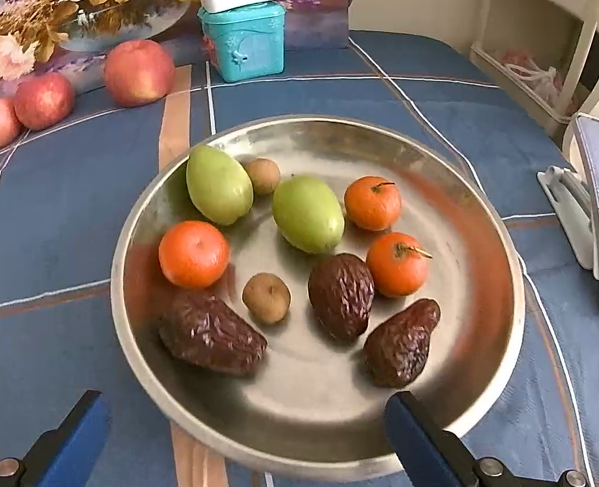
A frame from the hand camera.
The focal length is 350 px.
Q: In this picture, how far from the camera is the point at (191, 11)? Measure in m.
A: 0.335 meters
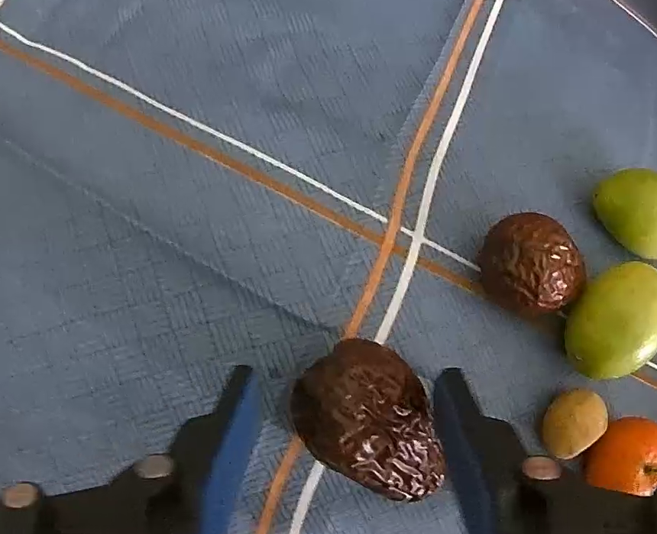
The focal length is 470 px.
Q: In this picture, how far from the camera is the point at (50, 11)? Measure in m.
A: 0.147 meters
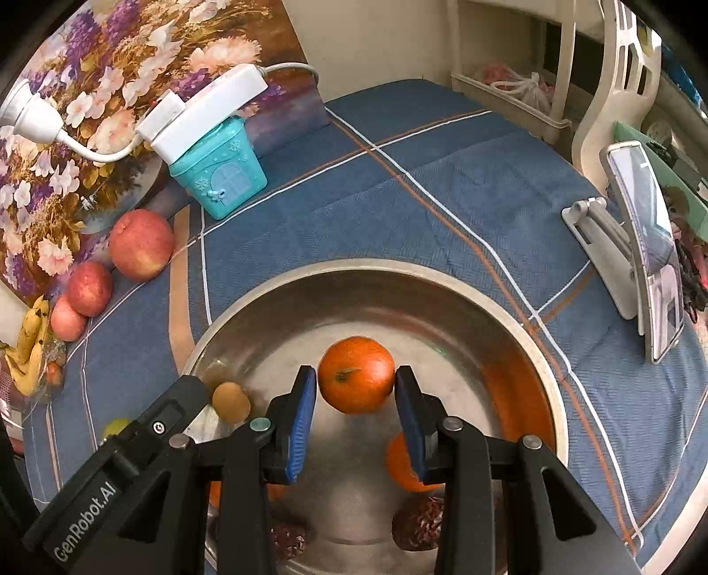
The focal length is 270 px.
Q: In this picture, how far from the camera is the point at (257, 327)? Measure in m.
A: 0.166 meters
